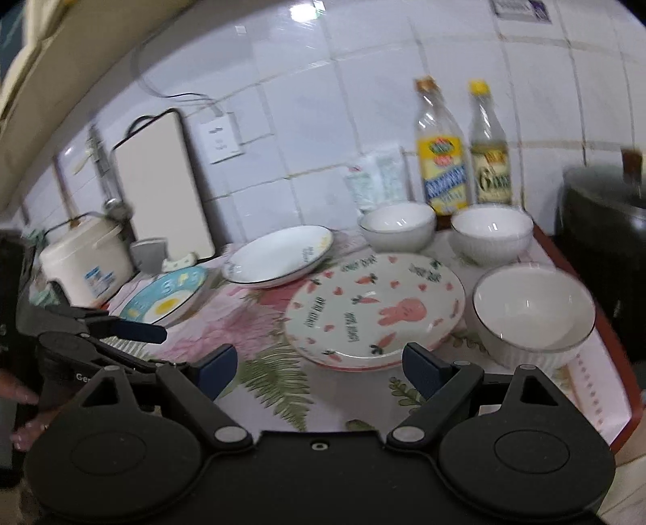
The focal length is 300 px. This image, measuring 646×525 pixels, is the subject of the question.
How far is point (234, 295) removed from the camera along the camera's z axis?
498 mm

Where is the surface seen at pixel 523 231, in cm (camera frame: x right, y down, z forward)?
(28.0, -6.7, 34.2)

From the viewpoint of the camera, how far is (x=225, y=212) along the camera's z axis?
26.58 inches

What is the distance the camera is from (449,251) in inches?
16.96

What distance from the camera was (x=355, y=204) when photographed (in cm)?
59.0

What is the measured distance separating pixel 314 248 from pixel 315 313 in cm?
20.7

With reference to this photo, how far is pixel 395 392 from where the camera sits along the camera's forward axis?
0.251m

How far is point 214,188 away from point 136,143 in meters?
0.260

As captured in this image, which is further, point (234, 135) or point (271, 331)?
point (234, 135)

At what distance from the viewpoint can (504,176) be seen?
0.414 m

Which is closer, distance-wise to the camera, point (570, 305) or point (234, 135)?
point (570, 305)

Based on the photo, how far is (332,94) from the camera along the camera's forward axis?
0.476m

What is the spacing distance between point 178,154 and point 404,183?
0.488 metres

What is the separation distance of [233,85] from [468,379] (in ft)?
2.094

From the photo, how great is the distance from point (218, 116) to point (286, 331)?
0.494m

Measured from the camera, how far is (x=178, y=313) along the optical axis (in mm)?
463

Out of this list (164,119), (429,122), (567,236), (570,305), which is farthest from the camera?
(164,119)

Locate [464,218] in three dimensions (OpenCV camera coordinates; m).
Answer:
(0.215, -0.092, 0.403)

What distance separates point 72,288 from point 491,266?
0.897 meters

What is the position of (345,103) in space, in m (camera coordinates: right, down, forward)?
(0.047, -0.321, 0.481)

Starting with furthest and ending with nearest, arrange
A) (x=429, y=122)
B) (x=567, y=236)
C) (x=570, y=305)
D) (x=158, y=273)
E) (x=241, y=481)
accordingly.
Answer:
(x=158, y=273) → (x=429, y=122) → (x=567, y=236) → (x=570, y=305) → (x=241, y=481)

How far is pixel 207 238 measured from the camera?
2.147ft

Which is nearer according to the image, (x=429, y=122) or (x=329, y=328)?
(x=329, y=328)
